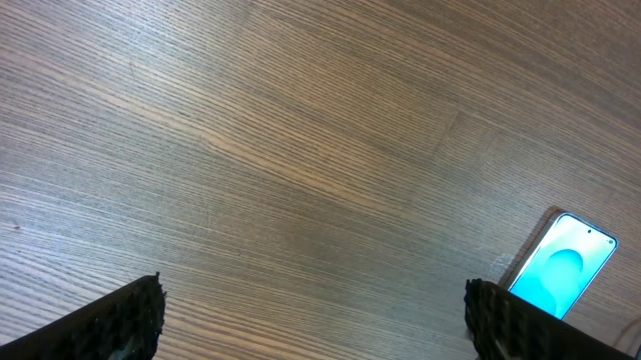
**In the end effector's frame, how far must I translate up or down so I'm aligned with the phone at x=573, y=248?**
Move 105 mm down.

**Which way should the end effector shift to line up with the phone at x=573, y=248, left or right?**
Right, no doubt.

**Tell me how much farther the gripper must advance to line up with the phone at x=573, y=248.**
157 mm along the approach axis.

